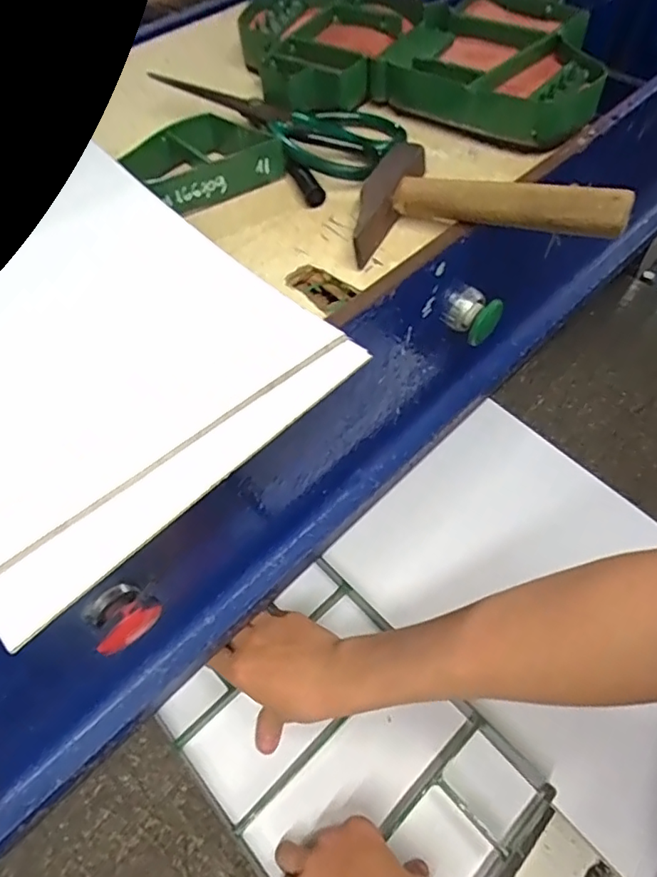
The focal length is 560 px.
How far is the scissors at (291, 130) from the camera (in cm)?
43.5
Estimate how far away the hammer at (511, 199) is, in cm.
35.8
